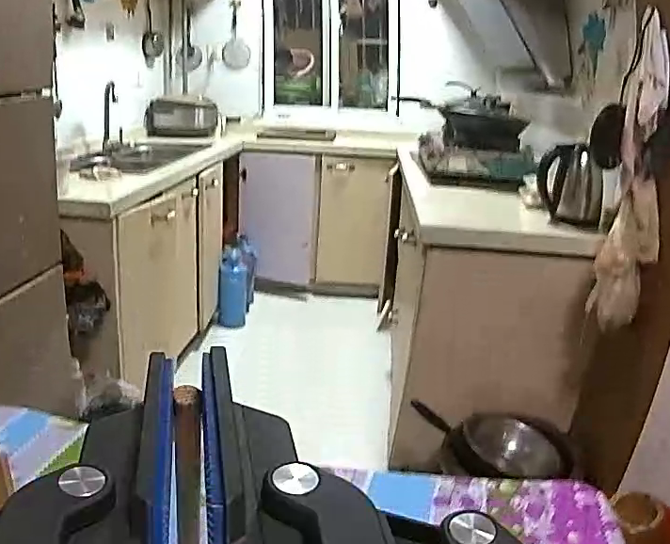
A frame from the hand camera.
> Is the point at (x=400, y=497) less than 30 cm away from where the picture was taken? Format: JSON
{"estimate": false}
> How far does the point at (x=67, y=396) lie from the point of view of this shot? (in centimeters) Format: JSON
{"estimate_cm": 115.7}
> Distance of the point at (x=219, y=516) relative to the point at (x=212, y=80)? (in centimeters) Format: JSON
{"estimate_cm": 330.4}
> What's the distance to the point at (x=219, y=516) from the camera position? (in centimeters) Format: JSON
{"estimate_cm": 8.1}
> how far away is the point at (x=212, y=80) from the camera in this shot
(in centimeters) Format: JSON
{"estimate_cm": 311.8}
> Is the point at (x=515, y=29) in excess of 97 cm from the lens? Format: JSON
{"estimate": true}
